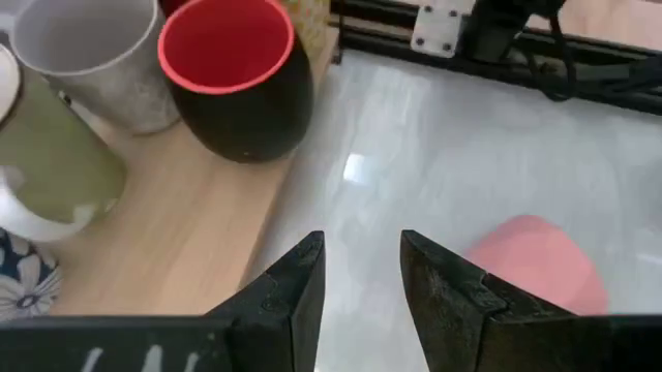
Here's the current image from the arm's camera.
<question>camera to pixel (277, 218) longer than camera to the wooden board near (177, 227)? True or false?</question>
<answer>true</answer>
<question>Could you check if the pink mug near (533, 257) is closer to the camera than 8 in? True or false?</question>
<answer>false</answer>
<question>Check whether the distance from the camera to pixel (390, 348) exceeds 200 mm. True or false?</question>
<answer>true</answer>
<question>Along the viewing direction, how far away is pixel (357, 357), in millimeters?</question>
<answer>272 mm</answer>
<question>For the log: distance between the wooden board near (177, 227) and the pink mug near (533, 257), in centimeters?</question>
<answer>29.7 cm</answer>
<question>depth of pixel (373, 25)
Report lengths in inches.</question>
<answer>15.3 in</answer>
